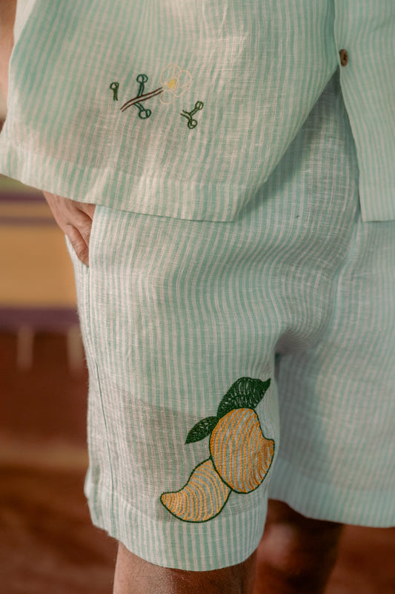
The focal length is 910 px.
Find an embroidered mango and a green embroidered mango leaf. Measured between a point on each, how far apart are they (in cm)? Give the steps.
Embroidered mango: pixel (226, 454), depth: about 100.5 cm
Green embroidered mango leaf: pixel (243, 395), depth: about 101.0 cm
Offset across the image: about 6.8 cm
Depth offset = 101.0 - 100.5 = 0.5 cm
Straight-line distance = sqrt(offset across the image^2 + depth offset^2) = sqrt(6.8^2 + 0.5^2) = 6.8 cm
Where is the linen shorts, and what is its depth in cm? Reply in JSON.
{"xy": [243, 362], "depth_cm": 100.5}
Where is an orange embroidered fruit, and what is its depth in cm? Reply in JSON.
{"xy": [241, 450], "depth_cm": 101.4}
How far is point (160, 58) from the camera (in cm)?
98.4
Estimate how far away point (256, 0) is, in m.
0.966
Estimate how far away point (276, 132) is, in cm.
97.8
